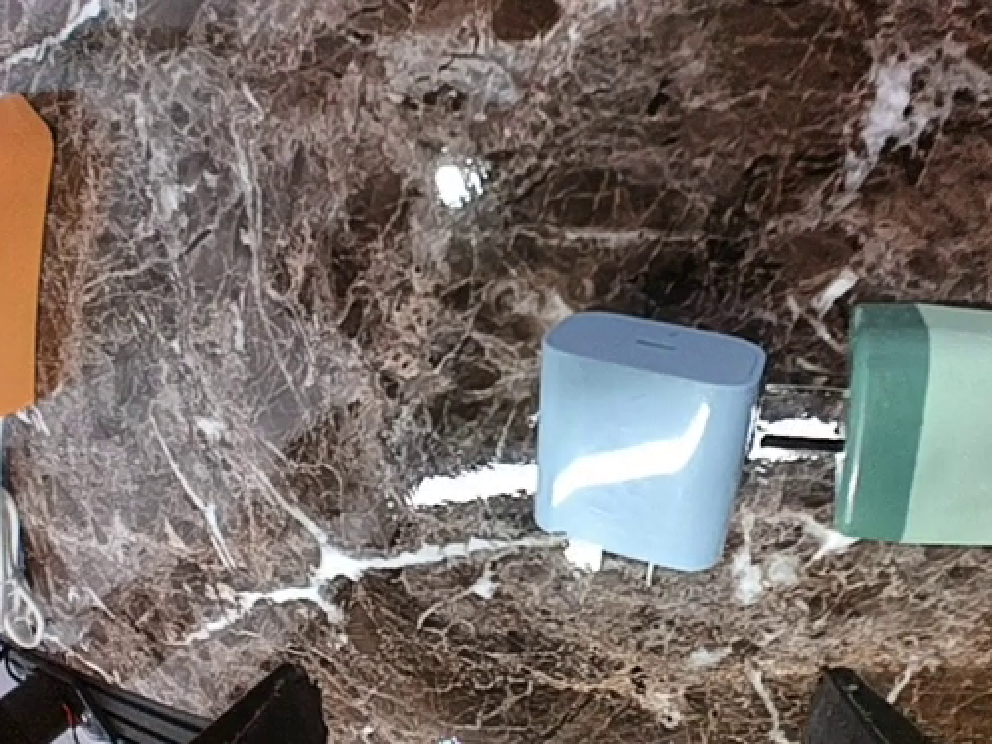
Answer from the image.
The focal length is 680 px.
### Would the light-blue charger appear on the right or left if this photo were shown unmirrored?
right

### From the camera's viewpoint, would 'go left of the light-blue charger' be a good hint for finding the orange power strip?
yes

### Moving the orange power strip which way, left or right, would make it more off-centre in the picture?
left

